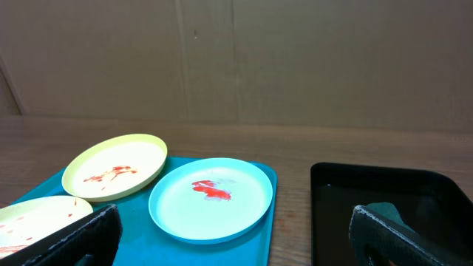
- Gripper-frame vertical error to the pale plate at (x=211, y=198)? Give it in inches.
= down 7.1
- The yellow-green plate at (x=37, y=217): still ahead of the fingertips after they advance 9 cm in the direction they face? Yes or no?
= Yes.
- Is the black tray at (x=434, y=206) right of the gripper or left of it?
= right
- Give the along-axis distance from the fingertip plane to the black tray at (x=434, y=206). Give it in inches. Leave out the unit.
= 7.5
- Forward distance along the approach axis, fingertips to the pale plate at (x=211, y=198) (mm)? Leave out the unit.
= 229
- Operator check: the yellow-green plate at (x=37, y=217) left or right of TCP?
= left
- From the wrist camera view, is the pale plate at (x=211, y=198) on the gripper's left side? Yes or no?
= Yes.
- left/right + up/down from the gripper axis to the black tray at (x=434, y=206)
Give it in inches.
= right 11.0, down 6.4
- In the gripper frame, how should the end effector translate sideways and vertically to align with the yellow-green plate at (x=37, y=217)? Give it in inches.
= left 11.8, down 7.7
